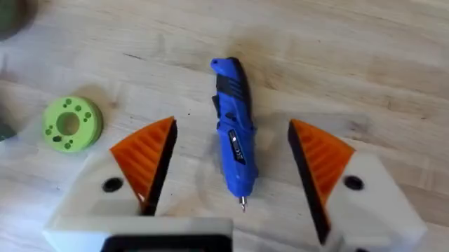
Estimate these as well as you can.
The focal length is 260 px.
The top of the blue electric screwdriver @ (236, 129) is 44 mm above the table.
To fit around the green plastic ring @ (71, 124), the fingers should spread 89 mm.
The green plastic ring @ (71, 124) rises 21 mm from the table.
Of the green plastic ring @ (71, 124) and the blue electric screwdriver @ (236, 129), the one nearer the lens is the blue electric screwdriver.
